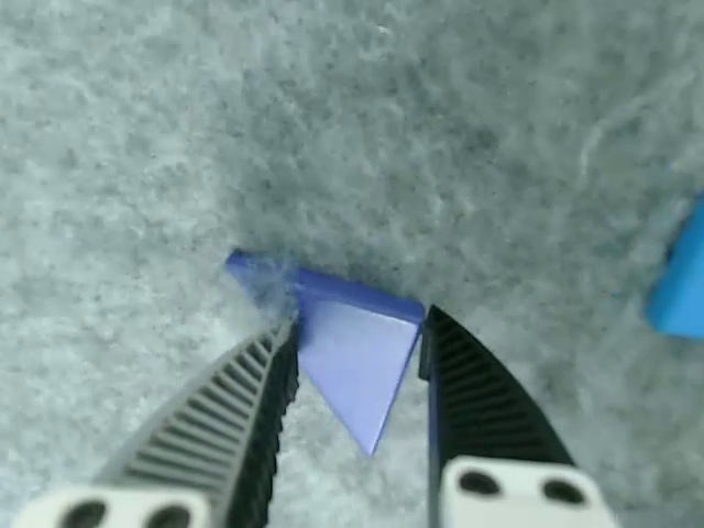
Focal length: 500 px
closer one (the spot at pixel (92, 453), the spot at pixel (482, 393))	the spot at pixel (482, 393)
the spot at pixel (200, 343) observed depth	11.9 centimeters
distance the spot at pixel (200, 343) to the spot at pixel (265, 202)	3.9 centimeters
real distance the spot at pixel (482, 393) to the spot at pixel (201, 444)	5.1 centimeters
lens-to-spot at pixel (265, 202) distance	10.6 centimeters
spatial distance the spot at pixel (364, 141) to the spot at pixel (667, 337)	8.6 centimeters
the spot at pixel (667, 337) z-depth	12.0 centimeters
